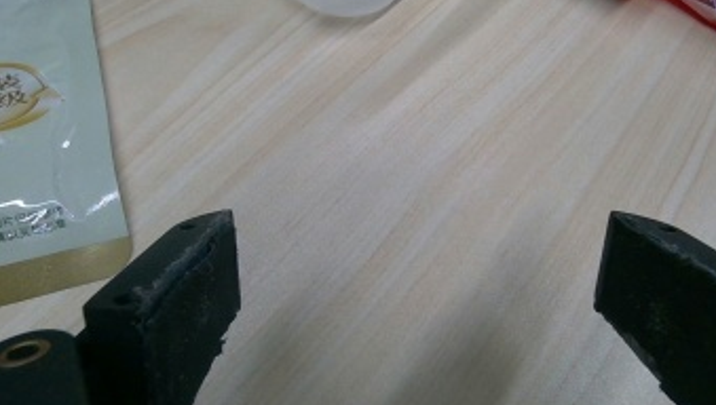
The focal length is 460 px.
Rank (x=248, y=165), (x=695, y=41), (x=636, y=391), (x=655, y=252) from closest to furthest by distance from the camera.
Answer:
(x=655, y=252) → (x=636, y=391) → (x=248, y=165) → (x=695, y=41)

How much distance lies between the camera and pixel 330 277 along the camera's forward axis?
127 millimetres

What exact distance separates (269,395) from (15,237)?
8.0 cm

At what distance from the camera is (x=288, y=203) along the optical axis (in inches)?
5.40

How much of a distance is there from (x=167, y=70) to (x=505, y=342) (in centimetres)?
13.8

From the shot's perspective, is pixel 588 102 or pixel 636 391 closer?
pixel 636 391

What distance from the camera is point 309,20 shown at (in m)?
0.17

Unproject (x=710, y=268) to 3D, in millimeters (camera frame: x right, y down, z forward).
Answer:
(54, 10, 67)

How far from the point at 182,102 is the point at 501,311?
0.12 meters

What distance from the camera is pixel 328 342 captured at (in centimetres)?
11.9

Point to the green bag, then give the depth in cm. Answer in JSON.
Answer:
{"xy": [3, 121], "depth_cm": 14.1}

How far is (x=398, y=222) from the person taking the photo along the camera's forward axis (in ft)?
0.44

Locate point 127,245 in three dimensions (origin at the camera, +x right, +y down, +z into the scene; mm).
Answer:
(-63, 12, 128)

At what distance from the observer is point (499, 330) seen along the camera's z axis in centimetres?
12.1

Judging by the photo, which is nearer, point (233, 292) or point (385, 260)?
point (233, 292)

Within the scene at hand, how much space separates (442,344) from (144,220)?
90 millimetres

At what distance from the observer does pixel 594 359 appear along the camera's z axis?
4.64 inches

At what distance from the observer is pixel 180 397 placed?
0.07 metres
